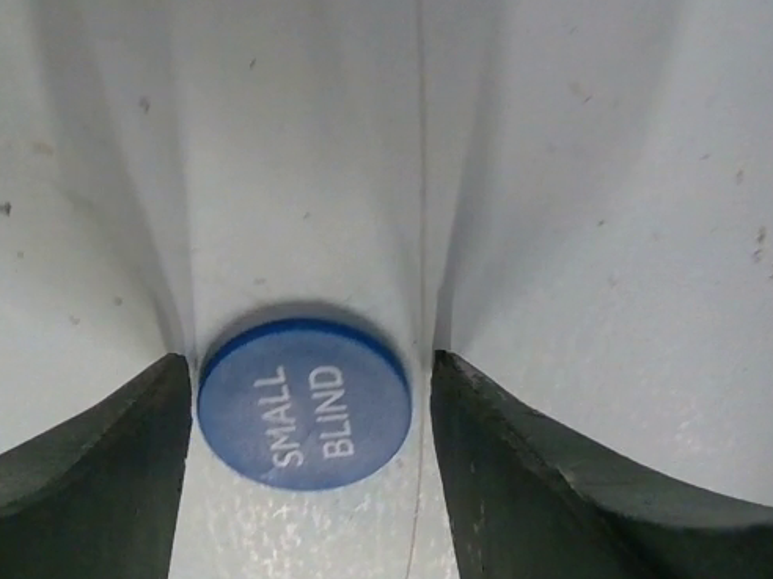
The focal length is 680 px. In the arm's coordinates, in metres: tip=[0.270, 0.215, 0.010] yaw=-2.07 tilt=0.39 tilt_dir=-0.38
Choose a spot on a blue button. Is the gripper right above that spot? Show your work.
Blue button: at (304, 405)
Spot straight below the gripper: (309, 367)
Gap right in the image ≈ -0.001 m
Gap up in the image ≈ -0.009 m
Image right, in the arm's axes = (cos(yaw), sin(yaw)) = (cos(-2.07), sin(-2.07)) = (-0.479, -0.878)
Image up, in the arm's axes = (-sin(yaw), cos(yaw)) = (0.878, -0.479)
Move = gap right × image right + gap up × image up = -0.001 × (-0.479, -0.878) + (-0.009) × (0.878, -0.479) = (-0.007, 0.005) m
Target = tip + move = (0.270, 0.215) + (-0.007, 0.005) = (0.263, 0.220) m
Length of the move = √((-0.007)² + 0.005²) = 0.009 m
Lined up (within 0.02 m)? 0.009 < 0.02, so yes
